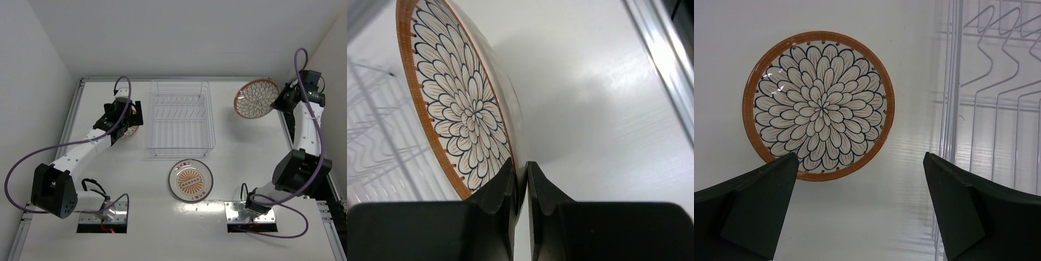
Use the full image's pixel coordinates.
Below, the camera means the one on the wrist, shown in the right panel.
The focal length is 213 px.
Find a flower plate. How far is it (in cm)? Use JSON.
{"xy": [819, 106], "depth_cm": 31.1}
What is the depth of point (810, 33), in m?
0.296
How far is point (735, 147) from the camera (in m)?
0.315
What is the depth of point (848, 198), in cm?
30.5
